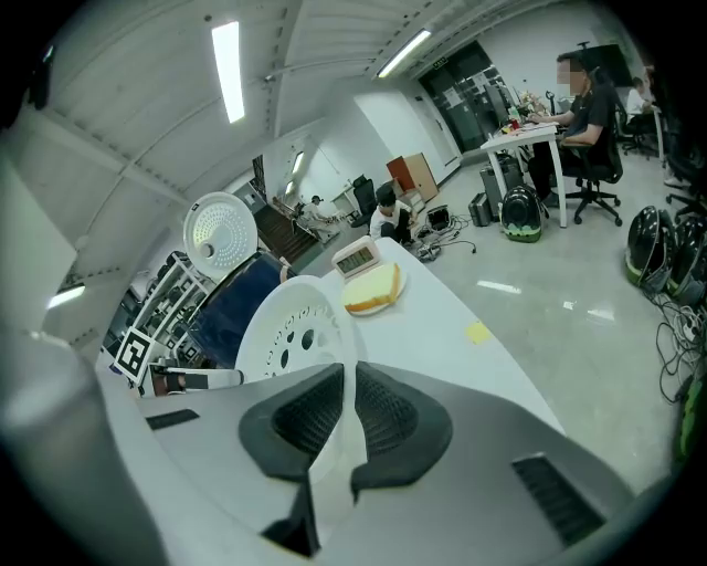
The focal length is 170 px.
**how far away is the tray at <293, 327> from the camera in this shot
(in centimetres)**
19.6 cm

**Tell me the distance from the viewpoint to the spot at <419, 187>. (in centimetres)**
266.7 cm

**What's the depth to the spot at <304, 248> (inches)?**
185.1 in

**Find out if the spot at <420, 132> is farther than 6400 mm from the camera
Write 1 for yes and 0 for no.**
0

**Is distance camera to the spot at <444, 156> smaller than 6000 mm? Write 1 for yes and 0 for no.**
1

